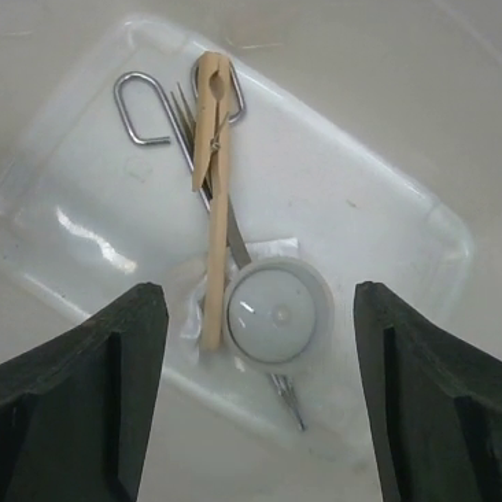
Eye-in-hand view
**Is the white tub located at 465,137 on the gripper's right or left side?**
right

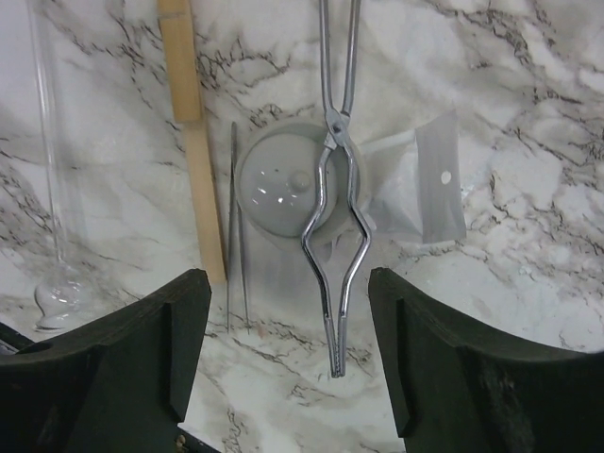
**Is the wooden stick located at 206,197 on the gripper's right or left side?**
left

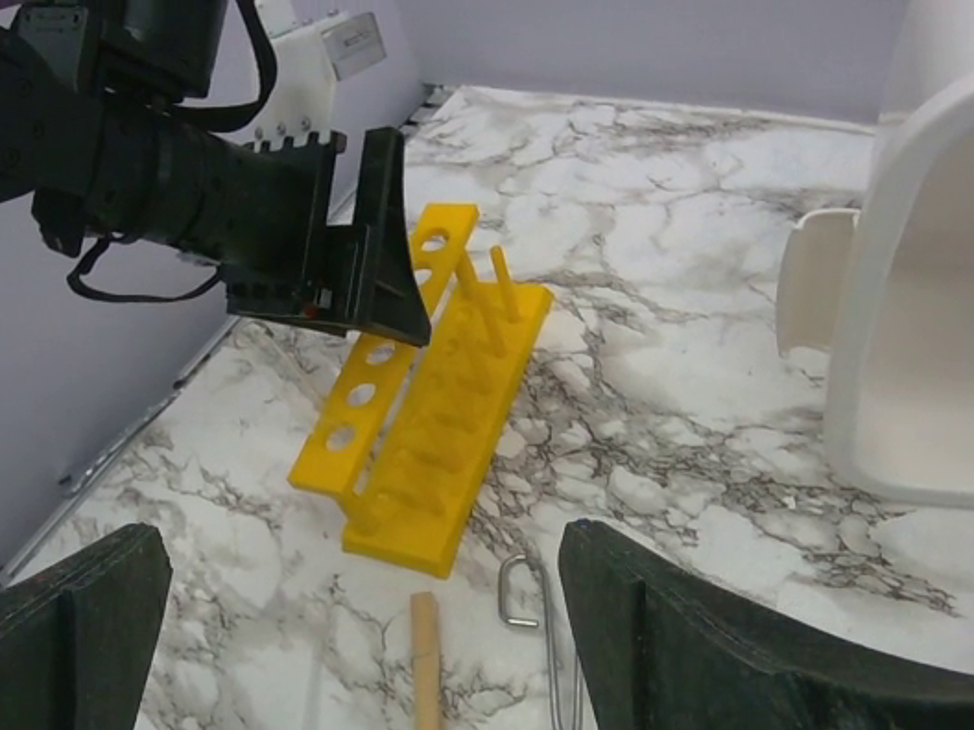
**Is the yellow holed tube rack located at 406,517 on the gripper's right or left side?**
right

